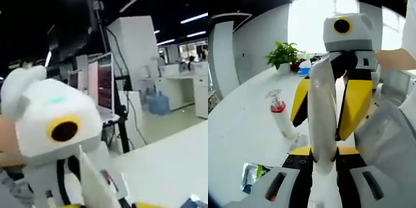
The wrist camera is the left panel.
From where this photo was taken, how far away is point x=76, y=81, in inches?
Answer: 65.8
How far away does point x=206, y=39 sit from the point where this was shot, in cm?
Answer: 469.3
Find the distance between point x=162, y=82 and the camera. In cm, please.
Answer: 362.9
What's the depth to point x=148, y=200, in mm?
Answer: 381
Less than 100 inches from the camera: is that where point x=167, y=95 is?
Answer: nope
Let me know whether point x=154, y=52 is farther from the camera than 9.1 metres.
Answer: nope
